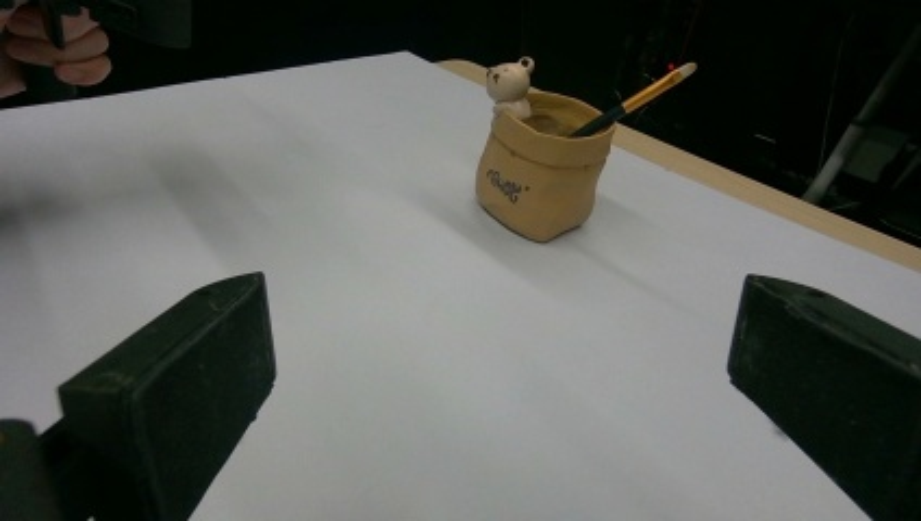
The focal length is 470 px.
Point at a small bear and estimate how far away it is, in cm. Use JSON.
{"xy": [509, 74], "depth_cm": 28.4}
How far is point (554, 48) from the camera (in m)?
1.610
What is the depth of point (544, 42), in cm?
158.2
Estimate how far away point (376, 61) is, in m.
0.602
